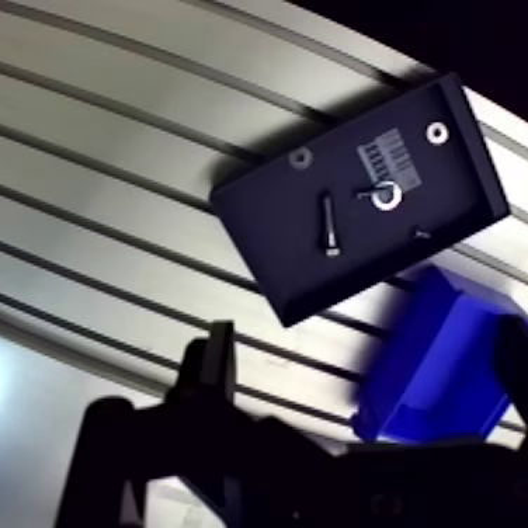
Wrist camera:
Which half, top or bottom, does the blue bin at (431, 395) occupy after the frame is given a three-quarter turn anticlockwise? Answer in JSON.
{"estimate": "bottom"}
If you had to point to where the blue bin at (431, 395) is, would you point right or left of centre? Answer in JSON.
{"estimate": "right"}
